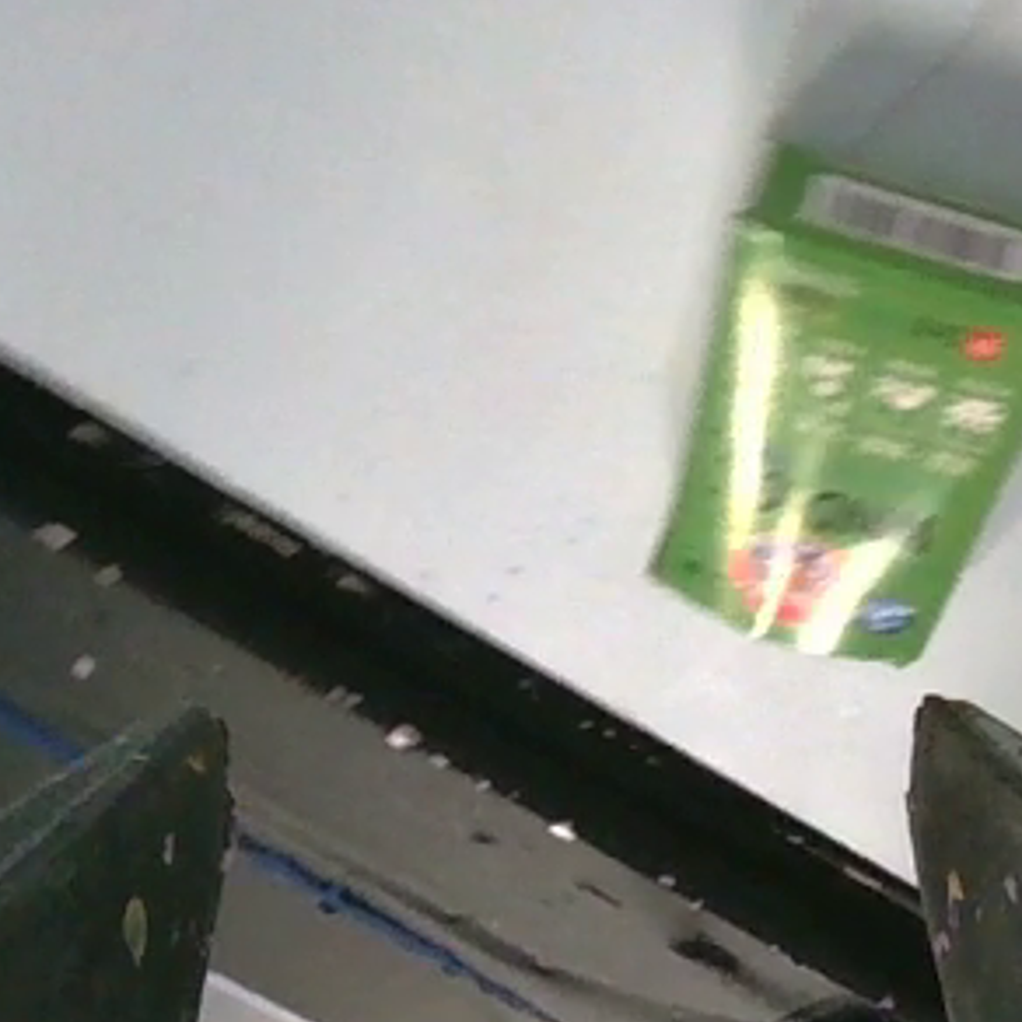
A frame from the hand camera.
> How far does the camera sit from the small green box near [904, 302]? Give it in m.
0.149
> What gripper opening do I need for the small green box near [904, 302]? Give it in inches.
1.3
